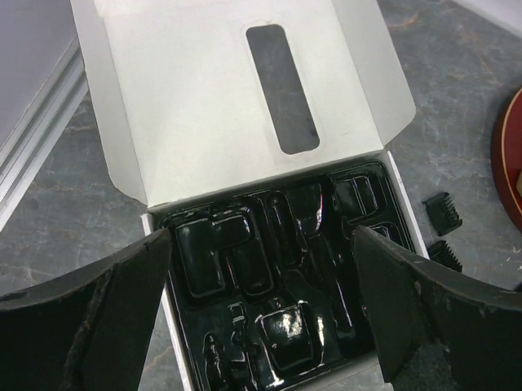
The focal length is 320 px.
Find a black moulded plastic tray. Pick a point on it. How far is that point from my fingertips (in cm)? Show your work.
Where the fingertips would meet: at (262, 237), depth ~ 14.9 cm
Black moulded plastic tray: at (263, 284), depth ~ 32.2 cm
Ahead = object depth - fingertip depth = 32.2 - 14.9 = 17.3 cm
Right of the fingertips ~ 0.0 cm
Down from the fingertips ~ 7.0 cm
Distance = sqrt(ahead**2 + right**2 + down**2) = sqrt(17.3**2 + 0.0**2 + 7.0**2) = 18.7 cm
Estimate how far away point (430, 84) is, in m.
0.455
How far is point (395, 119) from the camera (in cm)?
33.1
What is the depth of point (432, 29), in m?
0.473
